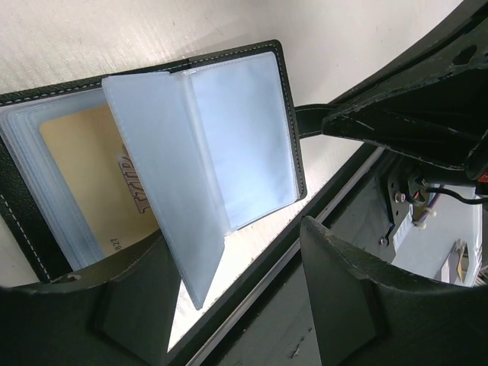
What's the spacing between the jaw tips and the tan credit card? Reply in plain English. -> I'd put it at 3.1 inches.
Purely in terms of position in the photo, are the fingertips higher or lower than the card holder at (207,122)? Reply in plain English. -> In the photo, the fingertips appear lower than the card holder at (207,122).
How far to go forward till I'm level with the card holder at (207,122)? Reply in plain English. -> 1.8 inches more.
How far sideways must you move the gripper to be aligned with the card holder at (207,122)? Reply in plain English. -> It comes to 0.7 inches to the left.
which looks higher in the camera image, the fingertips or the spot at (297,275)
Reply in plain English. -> The fingertips are higher in the camera image.
